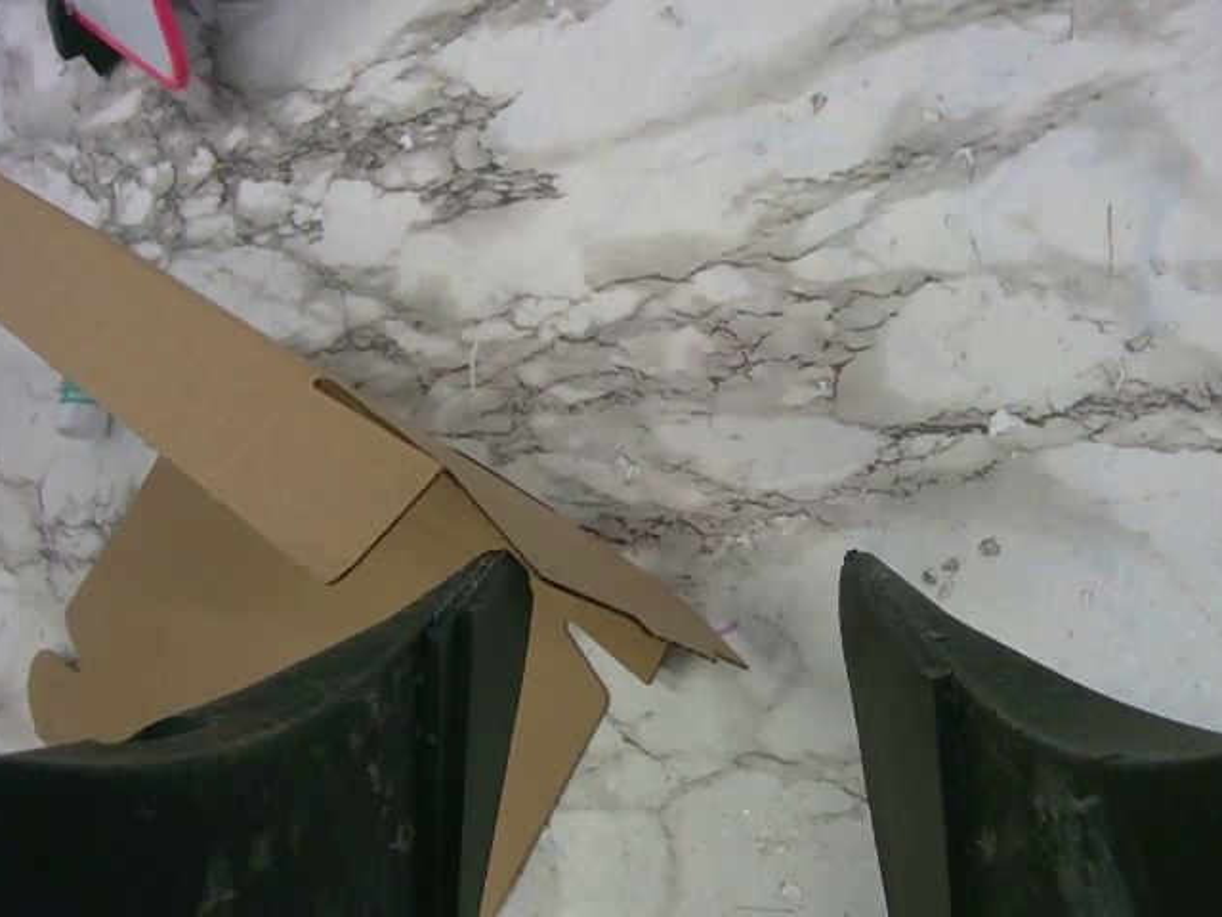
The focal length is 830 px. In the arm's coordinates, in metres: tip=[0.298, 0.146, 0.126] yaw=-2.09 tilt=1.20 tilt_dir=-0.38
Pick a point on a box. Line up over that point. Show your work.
Box: at (310, 514)
Where the gripper would land: (826, 628)
Gap right in the image: about -0.055 m
Gap up in the image: about 0.008 m
Image right, in the arm's axes = (cos(yaw), sin(yaw)) = (cos(-2.09), sin(-2.09)) = (-0.496, -0.868)
Image up, in the arm's axes = (-sin(yaw), cos(yaw)) = (0.868, -0.496)
Move = gap right * image right + gap up * image up = -0.055 * (-0.496, -0.868) + 0.008 * (0.868, -0.496) = (0.034, 0.044) m
Target = tip + move = (0.298, 0.146) + (0.034, 0.044) = (0.332, 0.190) m
Length of the move = sqrt(0.034^2 + 0.044^2) = 0.056 m
Lined up before moving (within 0.02 m)? 0.056 >= 0.02, so no
